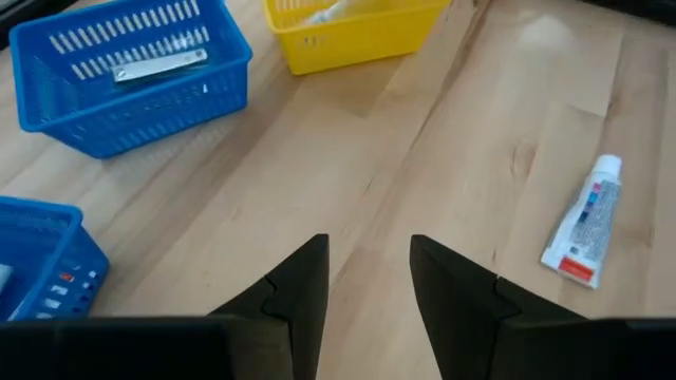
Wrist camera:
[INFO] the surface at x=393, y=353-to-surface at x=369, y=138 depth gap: 7.6 cm
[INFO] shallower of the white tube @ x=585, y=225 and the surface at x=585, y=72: The white tube @ x=585, y=225
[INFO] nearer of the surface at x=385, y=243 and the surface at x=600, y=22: The surface at x=385, y=243
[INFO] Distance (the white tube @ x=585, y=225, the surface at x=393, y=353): 16.0 cm
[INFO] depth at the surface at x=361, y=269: 22.9 cm
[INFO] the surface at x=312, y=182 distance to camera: 26.0 cm
